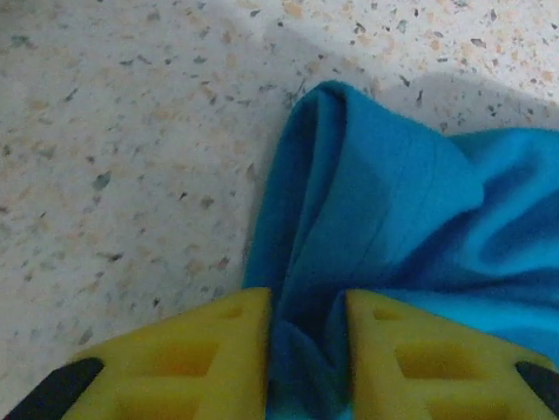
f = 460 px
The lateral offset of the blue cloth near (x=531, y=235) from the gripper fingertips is 2.1 in right.
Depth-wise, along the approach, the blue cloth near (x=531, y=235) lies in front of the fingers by 0.7 in.
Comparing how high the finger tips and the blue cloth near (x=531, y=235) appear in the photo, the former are lower.
